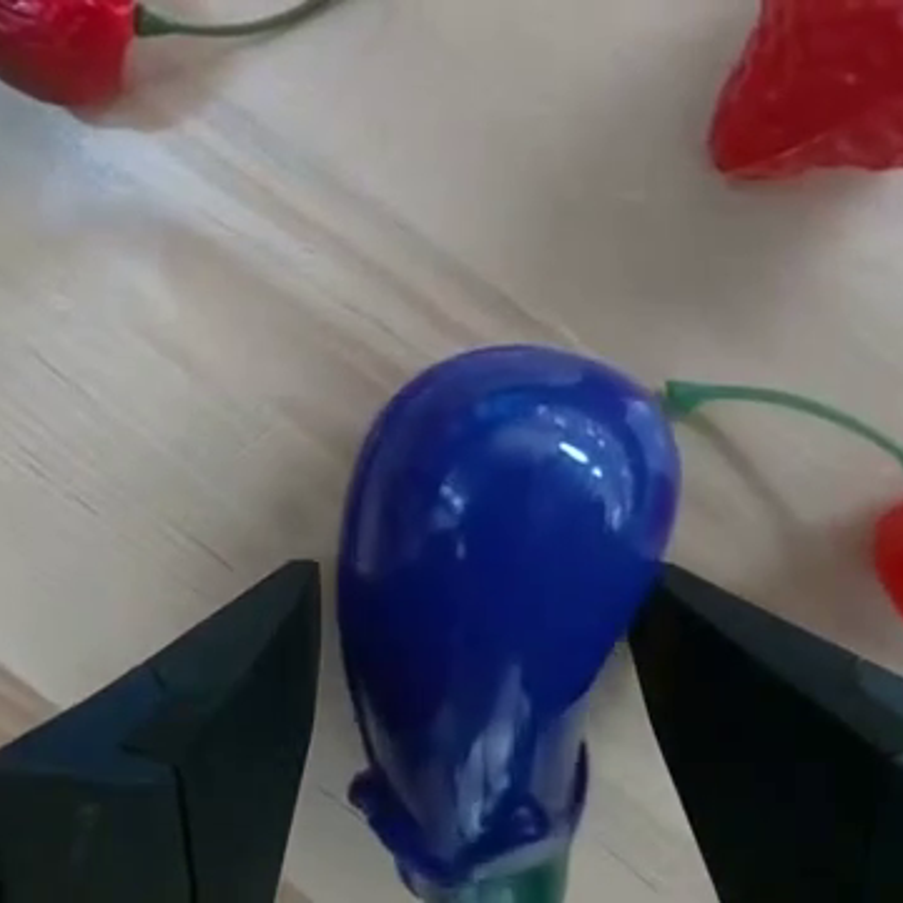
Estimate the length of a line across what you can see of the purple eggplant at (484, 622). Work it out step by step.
Physical size ≈ 3.3 cm
Opposite edges: (337, 578), (606, 659)
Size in the image = √((606 − 337)² + (659 − 578)²) = 281 px
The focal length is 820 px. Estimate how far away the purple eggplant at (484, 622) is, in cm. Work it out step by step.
Depth = focal length × physical size ÷ size in the image = 820 × 3.3 ÷ 281 = 9.6 cm
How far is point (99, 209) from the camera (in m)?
0.113
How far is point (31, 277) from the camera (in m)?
0.115
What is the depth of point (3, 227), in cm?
11.5
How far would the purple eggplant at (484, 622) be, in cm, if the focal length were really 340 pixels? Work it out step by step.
Depth = focal length × physical size ÷ size in the image = 340 × 3.3 ÷ 281 = 4.0 cm
